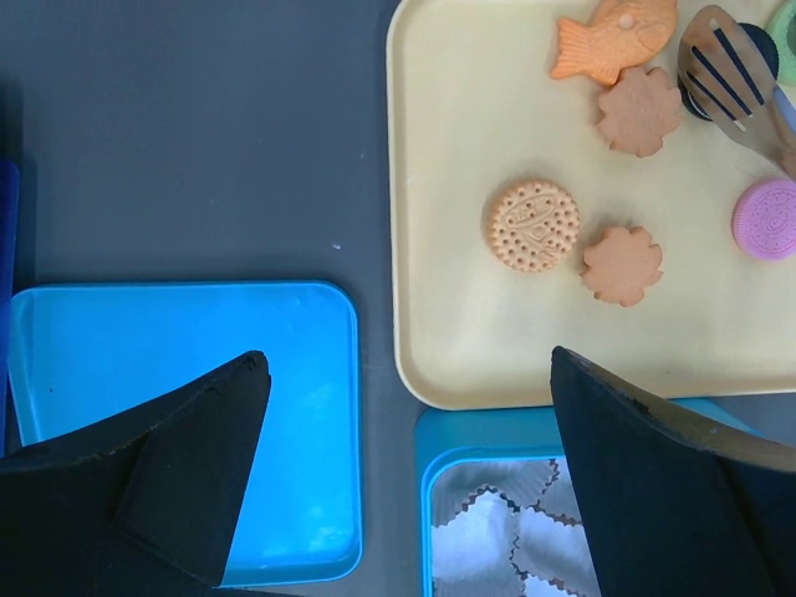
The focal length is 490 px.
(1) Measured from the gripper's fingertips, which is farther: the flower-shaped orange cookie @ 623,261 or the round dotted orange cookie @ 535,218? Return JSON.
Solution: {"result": "flower-shaped orange cookie"}
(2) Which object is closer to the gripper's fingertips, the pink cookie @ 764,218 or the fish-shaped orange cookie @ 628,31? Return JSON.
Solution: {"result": "fish-shaped orange cookie"}
